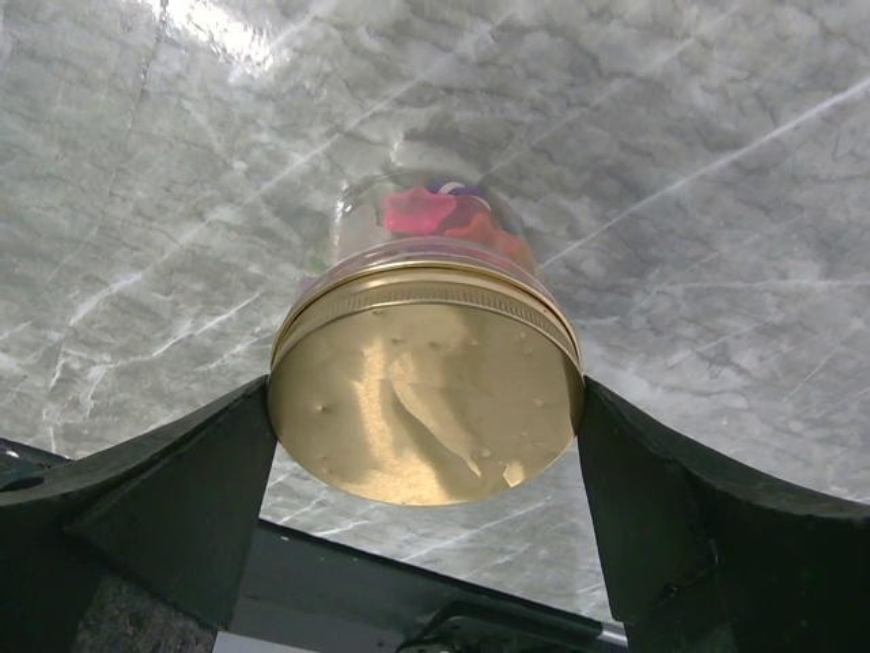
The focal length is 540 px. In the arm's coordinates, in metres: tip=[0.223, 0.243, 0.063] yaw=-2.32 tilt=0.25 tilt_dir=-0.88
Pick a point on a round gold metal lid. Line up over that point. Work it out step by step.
Round gold metal lid: pixel (423, 387)
Going straight down, the gripper lands at: (426, 390)
Error right in the image: about 0.001 m
Error up in the image: about 0.016 m
Image right, in the arm's axes = (cos(yaw), sin(yaw)) = (cos(-2.32), sin(-2.32)) = (-0.681, -0.732)
Image up, in the arm's axes = (-sin(yaw), cos(yaw)) = (0.732, -0.681)
Move = error right * image right + error up * image up = 0.001 * (-0.681, -0.732) + 0.016 * (0.732, -0.681) = (0.011, -0.012) m
Target = tip + move = (0.223, 0.243) + (0.011, -0.012) = (0.234, 0.231) m
Distance to move = sqrt(0.011^2 + (-0.012)^2) = 0.016 m
Already lined up (within 0.02 m)? 0.016 < 0.02, so yes
